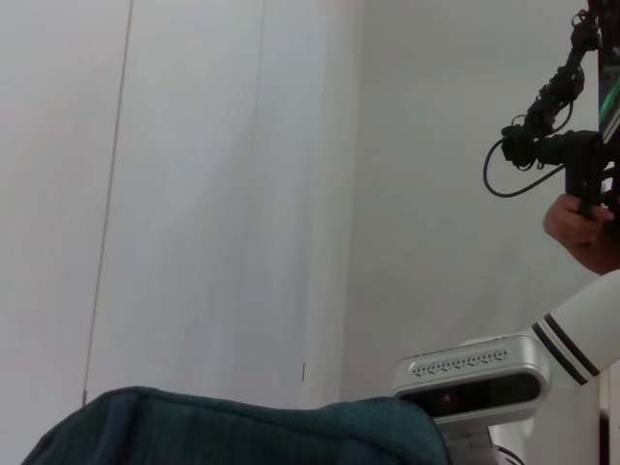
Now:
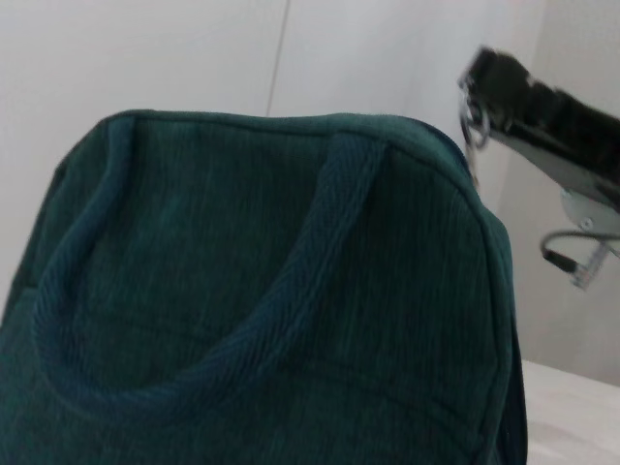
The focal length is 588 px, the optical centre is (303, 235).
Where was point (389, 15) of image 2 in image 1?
[218, 188]
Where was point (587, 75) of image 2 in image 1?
[401, 213]
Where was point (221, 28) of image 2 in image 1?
[39, 232]
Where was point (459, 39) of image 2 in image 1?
[286, 197]
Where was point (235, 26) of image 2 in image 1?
[56, 227]
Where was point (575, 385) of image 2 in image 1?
out of view
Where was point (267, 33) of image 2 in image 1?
[93, 226]
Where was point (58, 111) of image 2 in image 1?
out of view
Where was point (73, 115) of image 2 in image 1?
out of view
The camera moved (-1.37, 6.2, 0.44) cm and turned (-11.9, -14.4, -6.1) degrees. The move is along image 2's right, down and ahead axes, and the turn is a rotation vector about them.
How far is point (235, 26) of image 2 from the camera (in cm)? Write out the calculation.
Same point in image 1: (56, 227)
Lens distortion: small
Without the rotation = (56, 227) rotated by (11.9, 14.4, 6.1) degrees = (221, 89)
Parallax in y = 89 - 26 = 63 px
Pixels from centre = 89 - 235 = -146 px
Depth = (focal length · move down - pixels from centre · move ahead) / parallax = (588 · 6.2 - (-146) · 0.44) / 63 = (3645.6 - (-64.24)) / 63 = 3709.84 / 63 = 58.9 cm
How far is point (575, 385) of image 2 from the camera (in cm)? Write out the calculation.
Same point in image 1: out of view, so can't triangulate
Depth by eye ≈ 72.4 cm
